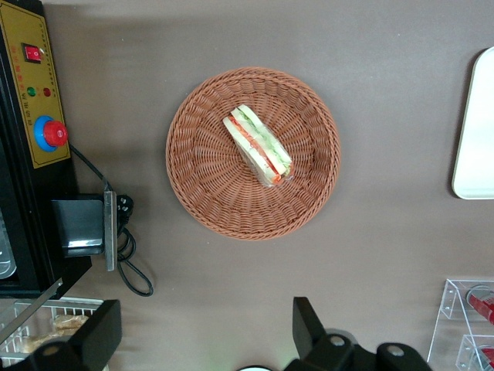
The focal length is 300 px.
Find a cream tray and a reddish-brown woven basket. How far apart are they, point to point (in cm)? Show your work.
Cream tray: pixel (477, 124), depth ≈ 52.4 cm
Reddish-brown woven basket: pixel (202, 173), depth ≈ 55.3 cm
Gap in the image plane ≈ 49.5 cm
Depth gap = 55.3 - 52.4 = 2.9 cm
Total distance = √(gap in the image plane² + depth gap²) = √(49.5² + 2.9²) = 49.6 cm
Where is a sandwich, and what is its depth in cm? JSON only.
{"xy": [258, 146], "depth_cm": 45.4}
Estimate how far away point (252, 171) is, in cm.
53.4
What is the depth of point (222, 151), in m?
0.54
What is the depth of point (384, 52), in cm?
50.1
